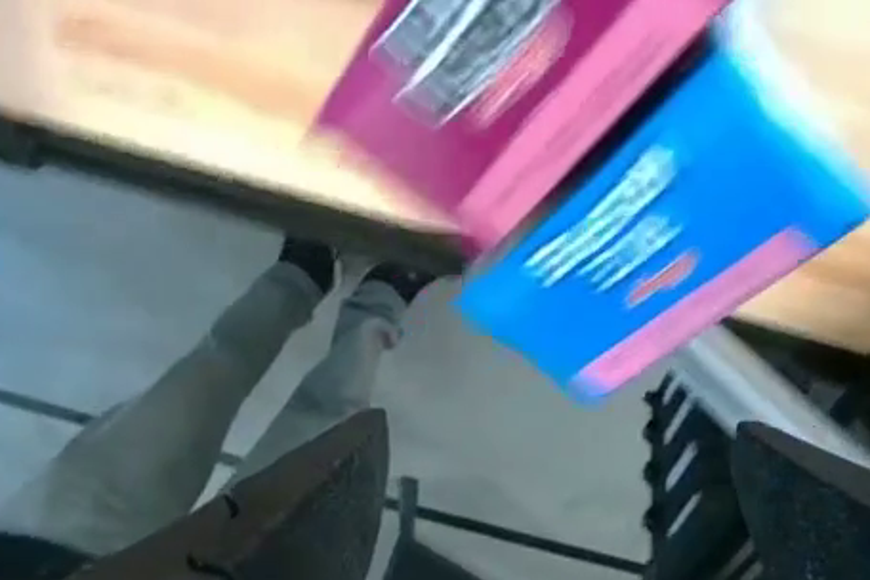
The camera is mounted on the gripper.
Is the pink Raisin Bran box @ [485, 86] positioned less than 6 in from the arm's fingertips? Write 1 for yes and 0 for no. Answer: 1
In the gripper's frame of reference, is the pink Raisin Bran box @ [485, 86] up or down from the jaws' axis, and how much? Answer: 2.4 in up
